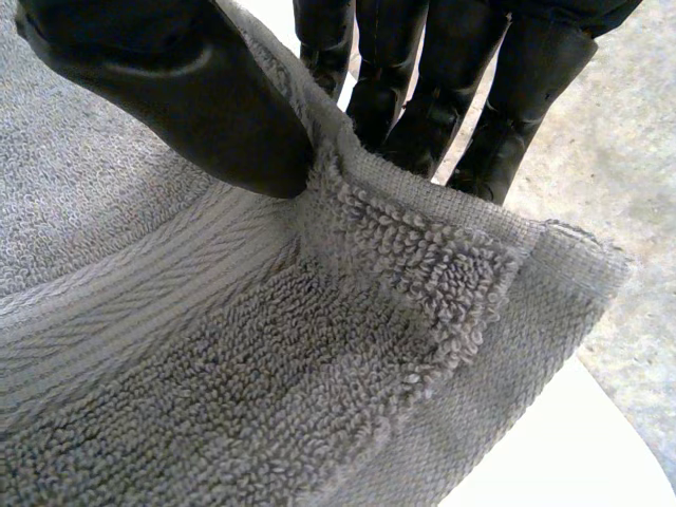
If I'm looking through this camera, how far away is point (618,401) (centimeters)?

47.7 cm

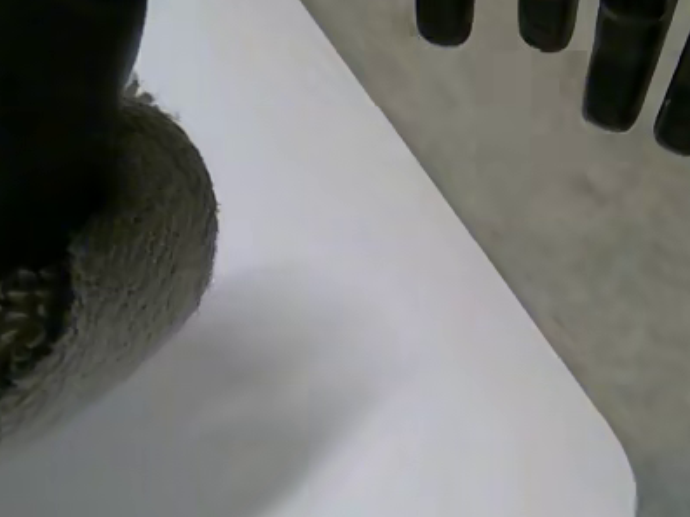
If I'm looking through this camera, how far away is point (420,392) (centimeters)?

45.2 cm

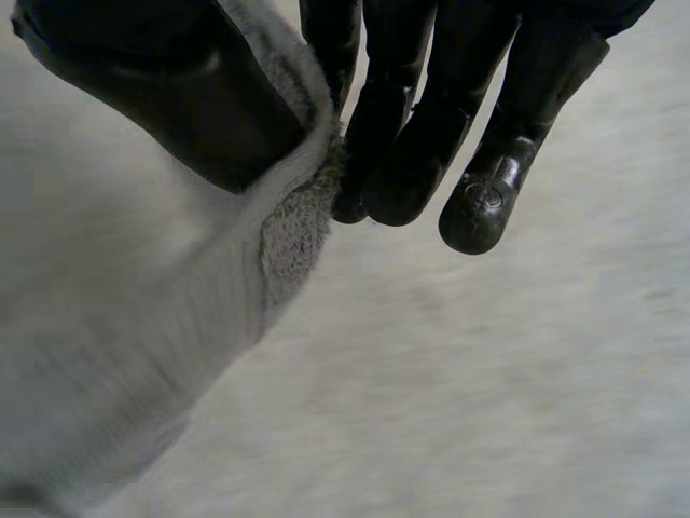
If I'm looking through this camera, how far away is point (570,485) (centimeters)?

50.7 cm

